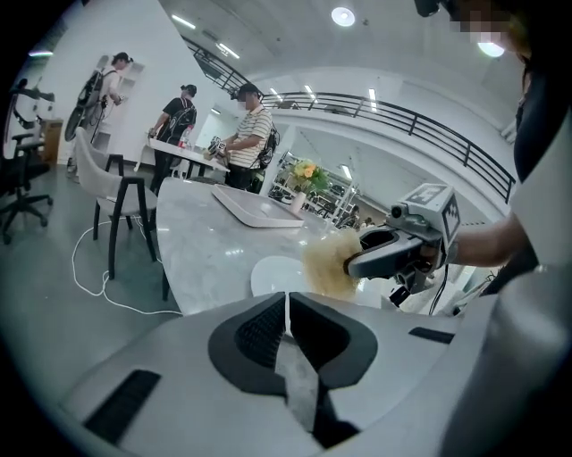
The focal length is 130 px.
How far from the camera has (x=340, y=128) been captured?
2.58m

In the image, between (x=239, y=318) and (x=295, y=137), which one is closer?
(x=239, y=318)

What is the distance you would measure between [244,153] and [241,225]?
1215 millimetres

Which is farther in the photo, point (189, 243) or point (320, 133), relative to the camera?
point (320, 133)

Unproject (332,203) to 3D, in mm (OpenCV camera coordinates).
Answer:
(980, -532, 2827)

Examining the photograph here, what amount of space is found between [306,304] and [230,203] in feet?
1.06

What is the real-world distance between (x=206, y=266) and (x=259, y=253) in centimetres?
10.4

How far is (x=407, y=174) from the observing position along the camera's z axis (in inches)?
99.78

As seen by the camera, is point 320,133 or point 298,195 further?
point 320,133

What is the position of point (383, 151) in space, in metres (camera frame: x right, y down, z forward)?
(1.936, -1.542, 2.176)

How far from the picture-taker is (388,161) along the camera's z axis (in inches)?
101.27

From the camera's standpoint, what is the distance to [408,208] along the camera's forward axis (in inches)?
6.18

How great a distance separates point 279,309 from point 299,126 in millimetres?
4189

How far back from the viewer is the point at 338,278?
0.15 metres

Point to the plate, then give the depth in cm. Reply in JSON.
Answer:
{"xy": [273, 275], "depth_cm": 20.3}

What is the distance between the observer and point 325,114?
2681 mm

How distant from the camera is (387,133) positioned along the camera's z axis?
6.477 feet

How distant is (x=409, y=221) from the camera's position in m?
0.15
